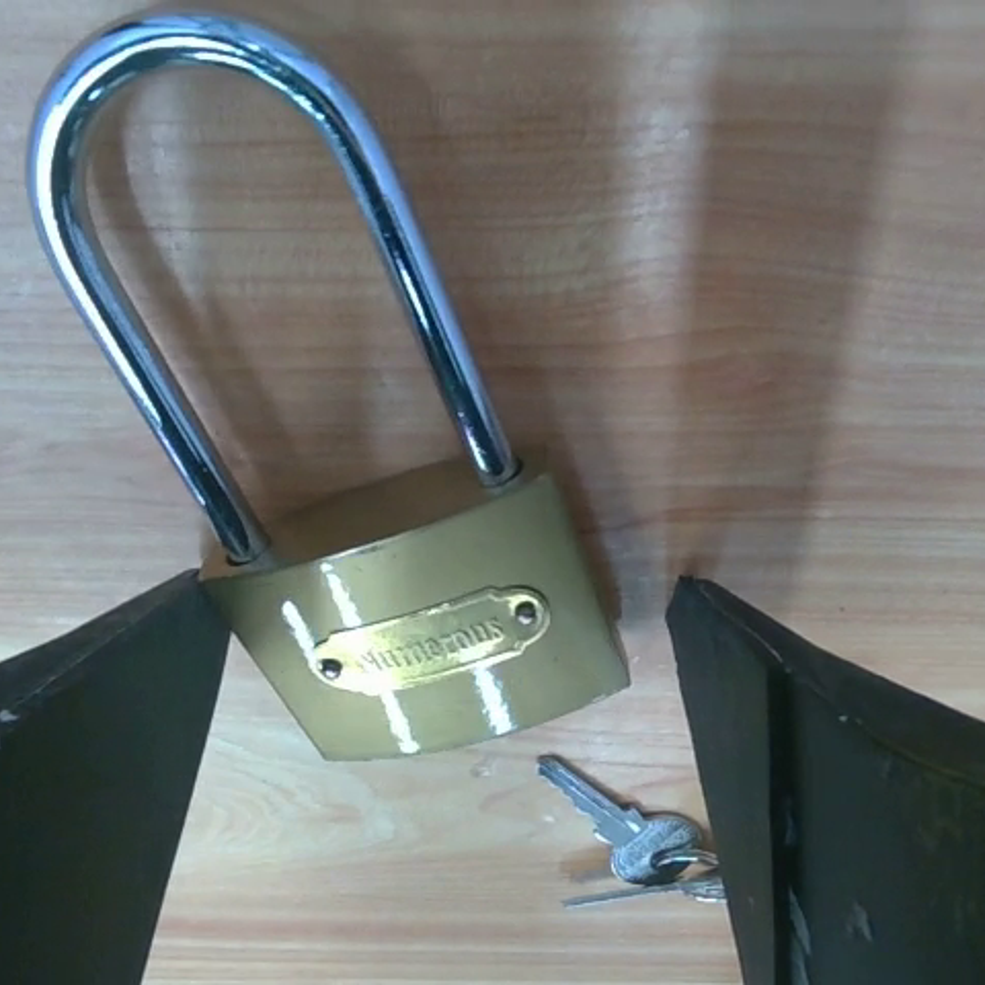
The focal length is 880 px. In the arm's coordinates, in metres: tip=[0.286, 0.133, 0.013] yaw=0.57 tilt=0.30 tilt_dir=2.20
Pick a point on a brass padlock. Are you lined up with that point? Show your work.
Brass padlock: at (419, 620)
Spot straight below the gripper: (450, 594)
Offset right in the picture ≈ -0.003 m
Offset up in the picture ≈ 0.008 m, ignoring height (the point only appears below the landing spot because of the viewpoint)
Picture right, in the arm's axes = (cos(yaw), sin(yaw)) = (cos(0.57), sin(0.57)) = (0.842, 0.540)
Picture up, in the arm's axes = (-sin(yaw), cos(yaw)) = (-0.540, 0.842)
Move = offset right × picture right + offset up × picture up = -0.003 × (0.842, 0.540) + 0.008 × (-0.540, 0.842) = (-0.007, 0.005) m
Goal = tip + move = (0.286, 0.133) + (-0.007, 0.005) = (0.279, 0.138) m
Length of the move = √((-0.007)² + 0.005²) = 0.009 m
Lined up (within 0.02 m)? 0.009 < 0.02, so yes
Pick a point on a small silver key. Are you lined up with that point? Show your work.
Small silver key: at (643, 836)
Spot straight below the gripper: (450, 594)
Offset right in the picture ≈ 0.038 m
Offset up in the picture ≈ -0.066 m
Picture right, in the arm's axes = (cos(yaw), sin(yaw)) = (cos(0.57), sin(0.57)) = (0.842, 0.540)
Picture up, in the arm's axes = (-sin(yaw), cos(yaw)) = (-0.540, 0.842)
Move = offset right × picture right + offset up × picture up = 0.038 × (0.842, 0.540) + (-0.066) × (-0.540, 0.842) = (0.068, -0.035) m
Goal = tip + move = (0.286, 0.133) + (0.068, -0.035) = (0.354, 0.098) m
Length of the move = √(0.068² + (-0.035)²) = 0.076 m
Lined up (within 0.02 m)? 0.076 ≥ 0.02, so no
